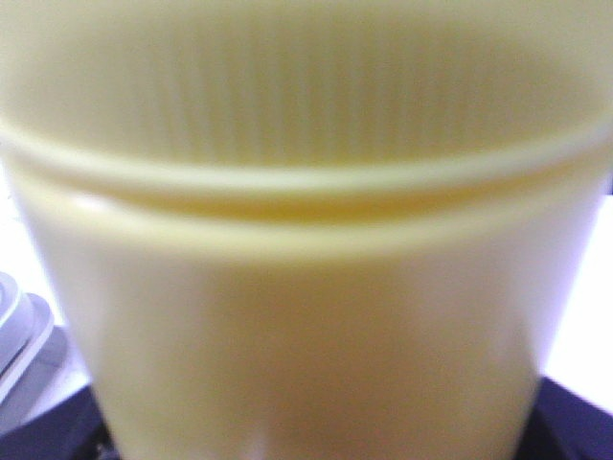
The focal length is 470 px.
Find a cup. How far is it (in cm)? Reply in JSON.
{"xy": [309, 215], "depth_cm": 20.0}
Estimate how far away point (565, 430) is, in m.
0.061
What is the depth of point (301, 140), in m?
0.248
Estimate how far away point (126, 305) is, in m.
0.178
